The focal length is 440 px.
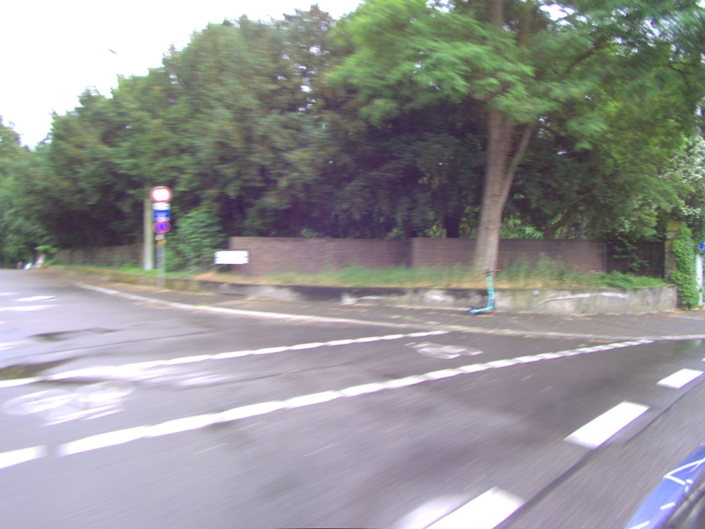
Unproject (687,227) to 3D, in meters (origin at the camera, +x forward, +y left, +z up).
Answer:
(17.11, -12.50, 1.34)

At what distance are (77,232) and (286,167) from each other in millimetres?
26317

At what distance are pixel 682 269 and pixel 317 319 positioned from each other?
14776mm

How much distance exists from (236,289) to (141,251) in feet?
29.8

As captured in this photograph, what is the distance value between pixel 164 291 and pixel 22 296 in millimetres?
4362

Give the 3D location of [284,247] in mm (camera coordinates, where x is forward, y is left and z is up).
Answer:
(16497, 2592, 632)

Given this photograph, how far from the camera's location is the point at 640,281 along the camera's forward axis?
50.7ft

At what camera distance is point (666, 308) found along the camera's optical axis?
1624cm

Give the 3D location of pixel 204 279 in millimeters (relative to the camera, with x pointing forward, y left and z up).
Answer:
(15019, 5178, -492)

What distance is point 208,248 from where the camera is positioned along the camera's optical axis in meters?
19.6

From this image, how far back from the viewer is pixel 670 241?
57.2ft

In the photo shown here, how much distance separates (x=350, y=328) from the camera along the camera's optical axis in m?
9.73

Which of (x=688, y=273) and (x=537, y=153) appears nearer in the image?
(x=537, y=153)

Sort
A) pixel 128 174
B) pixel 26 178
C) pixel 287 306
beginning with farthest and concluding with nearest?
1. pixel 26 178
2. pixel 128 174
3. pixel 287 306

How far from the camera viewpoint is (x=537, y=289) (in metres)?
14.2

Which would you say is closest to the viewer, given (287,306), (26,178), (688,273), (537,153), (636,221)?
(287,306)

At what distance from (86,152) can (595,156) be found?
835 inches

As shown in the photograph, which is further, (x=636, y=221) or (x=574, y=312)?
(x=636, y=221)

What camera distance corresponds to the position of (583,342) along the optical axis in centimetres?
917

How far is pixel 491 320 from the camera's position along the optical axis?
37.3 ft

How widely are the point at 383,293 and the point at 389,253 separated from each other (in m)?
4.94

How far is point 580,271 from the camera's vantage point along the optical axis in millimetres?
15663

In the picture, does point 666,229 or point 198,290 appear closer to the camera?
point 198,290
